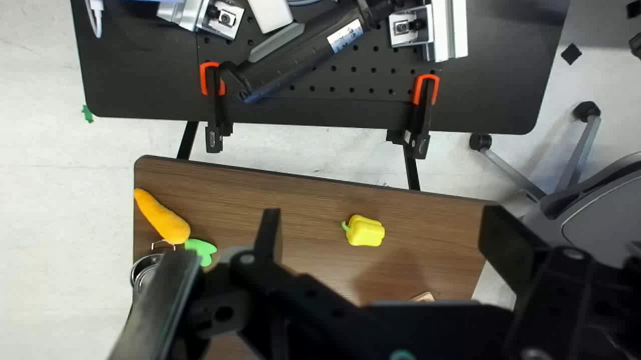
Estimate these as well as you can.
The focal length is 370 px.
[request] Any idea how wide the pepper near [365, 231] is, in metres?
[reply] 0.049 metres
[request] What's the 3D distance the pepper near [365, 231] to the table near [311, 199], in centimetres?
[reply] 10.3 centimetres
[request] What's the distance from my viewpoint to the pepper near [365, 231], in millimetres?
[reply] 594 millimetres
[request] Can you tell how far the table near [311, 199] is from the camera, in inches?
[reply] 24.1 inches
